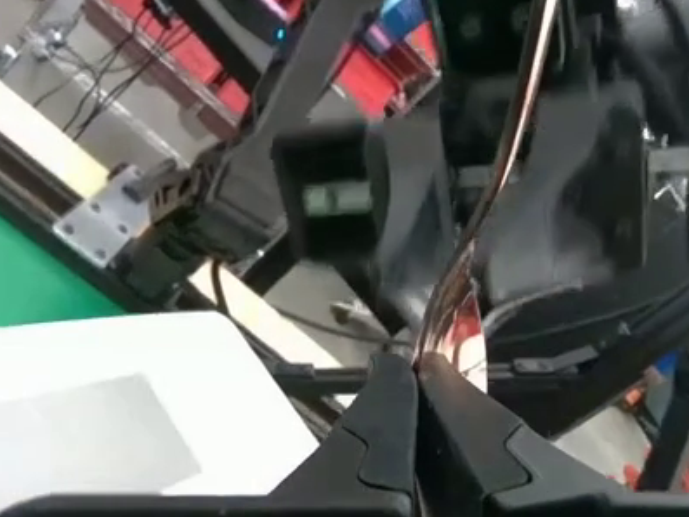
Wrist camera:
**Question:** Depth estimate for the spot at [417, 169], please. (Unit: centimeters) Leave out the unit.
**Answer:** 18.6

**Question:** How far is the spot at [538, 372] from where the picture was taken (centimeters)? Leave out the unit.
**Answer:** 51.2

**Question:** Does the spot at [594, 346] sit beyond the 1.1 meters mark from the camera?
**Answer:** no

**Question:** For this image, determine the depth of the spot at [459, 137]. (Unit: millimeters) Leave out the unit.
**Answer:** 202

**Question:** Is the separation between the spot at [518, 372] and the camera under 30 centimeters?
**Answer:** no

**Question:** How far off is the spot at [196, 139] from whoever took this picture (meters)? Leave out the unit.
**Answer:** 2.327

